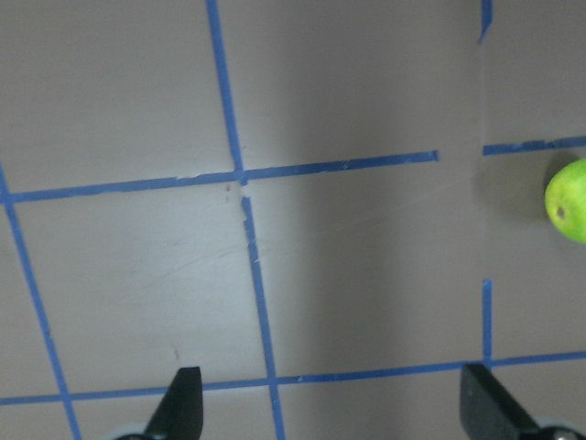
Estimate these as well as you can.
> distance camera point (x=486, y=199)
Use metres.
0.423 metres
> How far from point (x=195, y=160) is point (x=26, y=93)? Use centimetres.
16.9 centimetres
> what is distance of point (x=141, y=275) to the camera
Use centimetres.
44.6 centimetres
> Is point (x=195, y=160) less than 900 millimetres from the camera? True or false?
True
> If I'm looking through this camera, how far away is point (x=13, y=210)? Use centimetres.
42.9 centimetres
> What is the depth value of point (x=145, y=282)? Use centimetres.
44.8 centimetres
